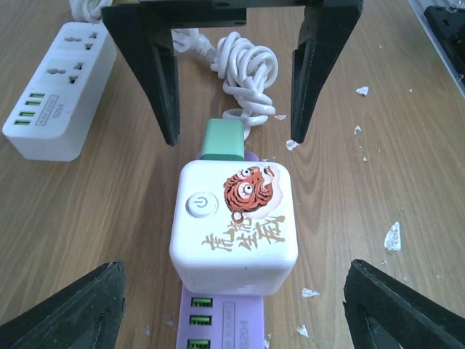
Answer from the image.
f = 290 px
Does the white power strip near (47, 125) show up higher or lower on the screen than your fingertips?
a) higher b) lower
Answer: a
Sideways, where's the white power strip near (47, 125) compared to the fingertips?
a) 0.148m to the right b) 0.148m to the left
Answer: b
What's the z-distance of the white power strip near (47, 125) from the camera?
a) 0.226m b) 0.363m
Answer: a
